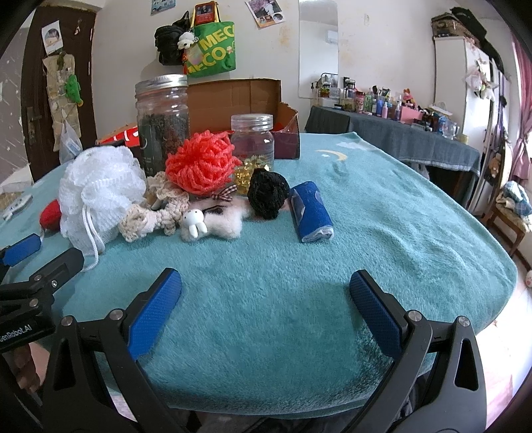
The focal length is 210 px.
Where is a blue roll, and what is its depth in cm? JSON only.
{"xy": [313, 220], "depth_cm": 14.7}
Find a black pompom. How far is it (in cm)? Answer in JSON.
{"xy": [268, 191], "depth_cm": 16.1}
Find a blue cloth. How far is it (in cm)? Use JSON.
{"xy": [265, 331], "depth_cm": 8.7}
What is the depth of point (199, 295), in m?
0.105
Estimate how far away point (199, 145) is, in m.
0.145
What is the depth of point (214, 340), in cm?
8.2
